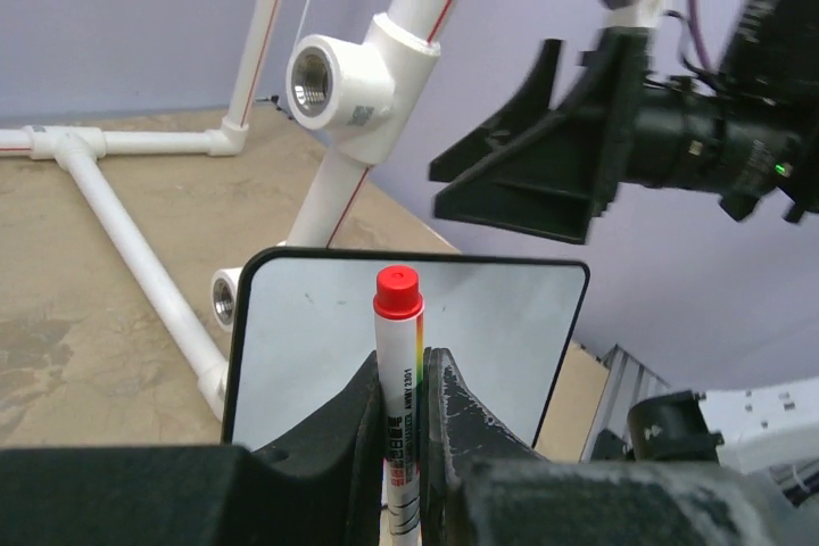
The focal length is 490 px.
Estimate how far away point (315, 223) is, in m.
0.269
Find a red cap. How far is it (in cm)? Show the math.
Position in the image: (397, 302)
Opposite edges: (398, 265), (398, 319)
Span in pixels = 319 − 265 = 54 px
Actual span ≈ 1.1 cm
Distance = focal length × actual span ÷ span in pixels = 490 × 1.1 ÷ 54 = 10.0 cm
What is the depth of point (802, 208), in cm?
26.6
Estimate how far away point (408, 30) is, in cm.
20.8
